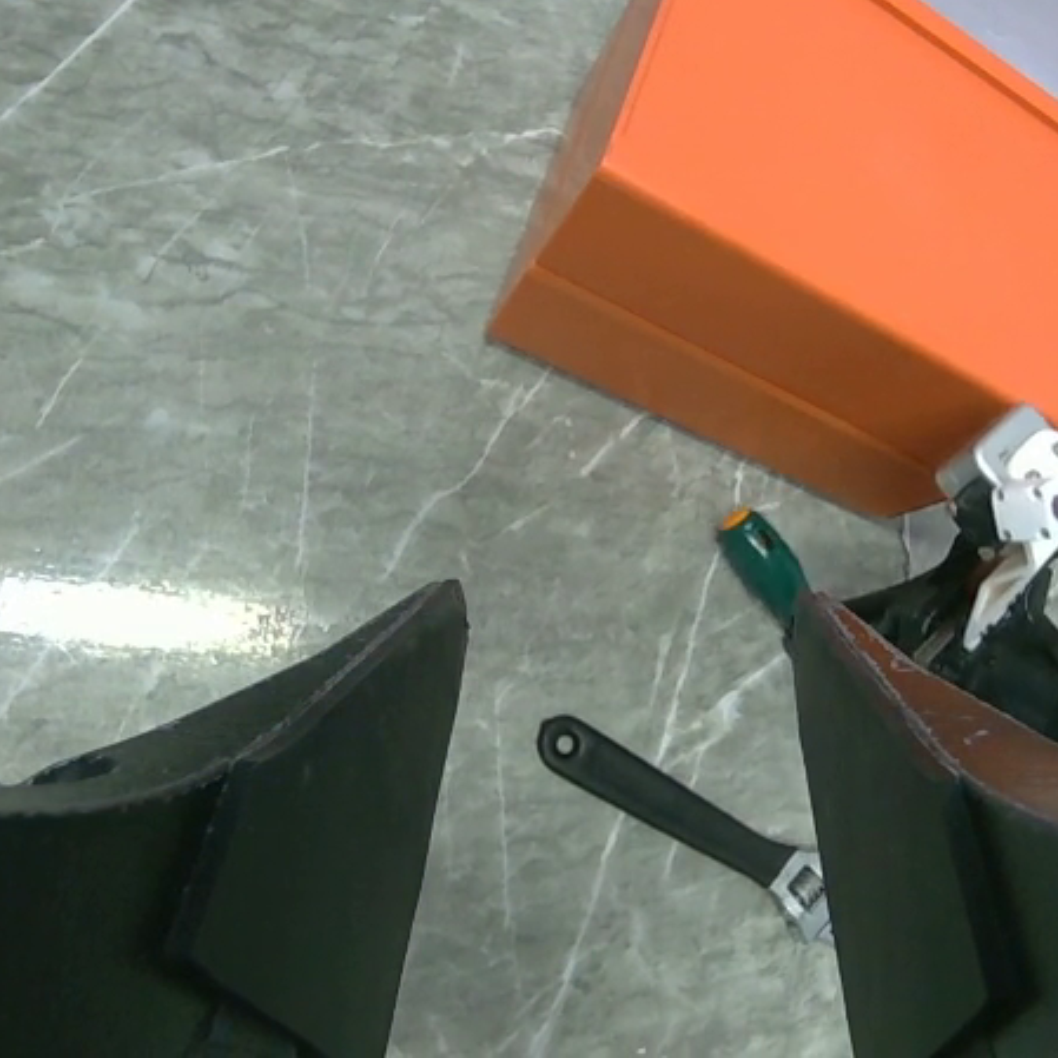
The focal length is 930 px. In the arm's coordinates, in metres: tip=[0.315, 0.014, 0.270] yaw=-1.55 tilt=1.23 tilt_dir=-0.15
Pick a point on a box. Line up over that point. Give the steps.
Box: at (856, 234)
Where the gripper would land: (372, 715)
Offset right in the image ~ 0.135 m
Offset up in the image ~ 0.173 m
Image right, in the arm's axes = (cos(yaw), sin(yaw)) = (cos(-1.55), sin(-1.55)) = (0.021, -1.000)
Image up, in the arm's axes = (-sin(yaw), cos(yaw)) = (1.000, 0.021)
Move = offset right * image right + offset up * image up = 0.135 * (0.021, -1.000) + 0.173 * (1.000, 0.021) = (0.176, -0.131) m
Target = tip + move = (0.315, 0.014) + (0.176, -0.131) = (0.491, -0.117) m
Distance to move = sqrt(0.176**2 + (-0.131)**2) = 0.219 m
Lined up before moving (within 0.02 m)? 0.219 >= 0.02, so no
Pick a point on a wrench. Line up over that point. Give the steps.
Wrench: at (668, 792)
Where the gripper would land: (372, 715)
Offset right in the image ~ 0.130 m
Offset up in the image ~ -0.028 m
Image right, in the arm's axes = (cos(yaw), sin(yaw)) = (cos(-1.55), sin(-1.55)) = (0.021, -1.000)
Image up, in the arm's axes = (-sin(yaw), cos(yaw)) = (1.000, 0.021)
Move = offset right * image right + offset up * image up = 0.130 * (0.021, -1.000) + (-0.028) * (1.000, 0.021) = (-0.025, -0.131) m
Target = tip + move = (0.315, 0.014) + (-0.025, -0.131) = (0.290, -0.117) m
Distance to move = sqrt((-0.025)**2 + (-0.131)**2) = 0.133 m
Lined up before moving (within 0.02 m)? 0.133 >= 0.02, so no
